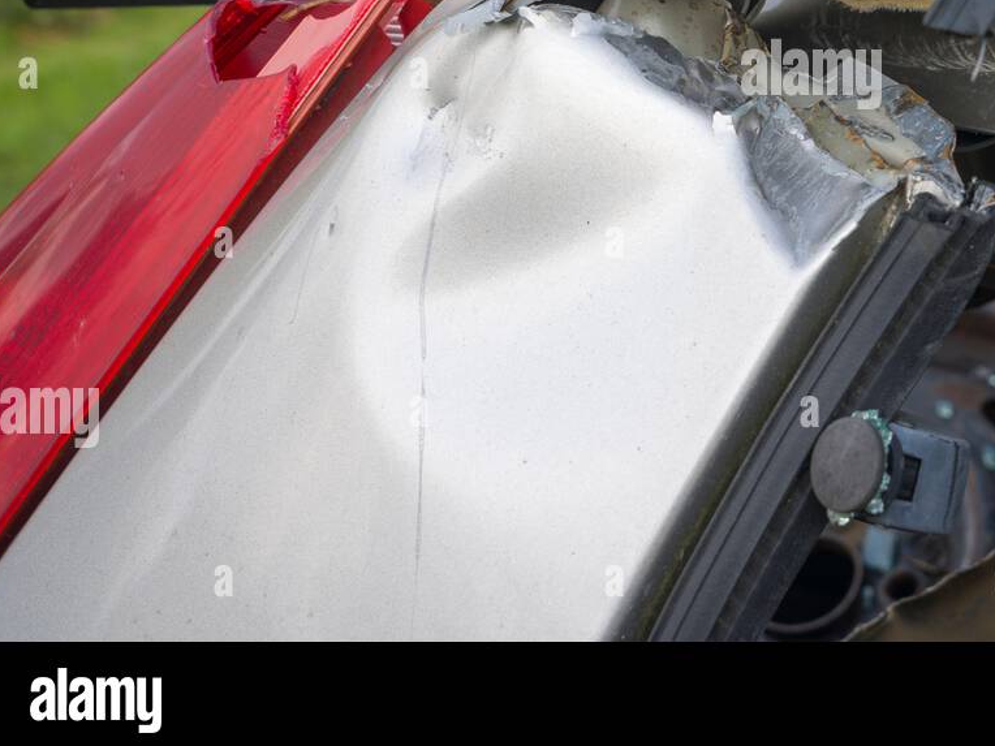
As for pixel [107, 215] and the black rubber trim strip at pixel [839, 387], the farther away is pixel [107, 215].
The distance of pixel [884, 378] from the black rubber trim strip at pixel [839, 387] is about 2 cm.
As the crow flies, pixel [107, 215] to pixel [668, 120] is 31 cm.
